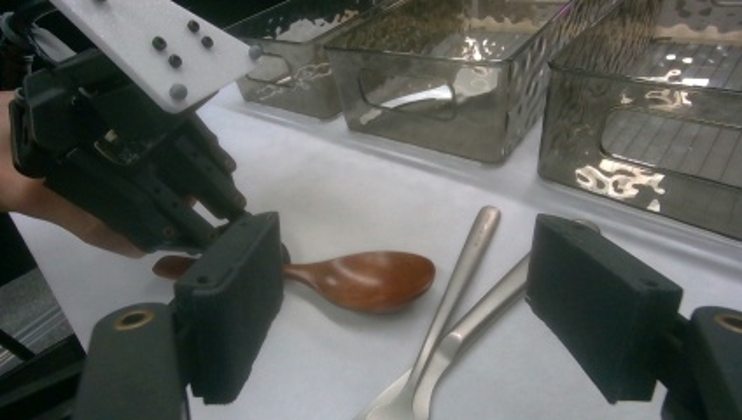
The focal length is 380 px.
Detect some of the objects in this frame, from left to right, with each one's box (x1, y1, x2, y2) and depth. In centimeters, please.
- brown wooden spoon: [152, 252, 436, 313], 19.3 cm
- clear gray plastic bin: [226, 0, 376, 119], 46.1 cm
- clear gray plastic bin: [326, 0, 611, 163], 24.0 cm
- silver metal fork: [355, 206, 500, 420], 16.5 cm
- silver metal fork: [355, 252, 530, 420], 19.2 cm
- clear gray plastic bin: [539, 0, 742, 240], 18.2 cm

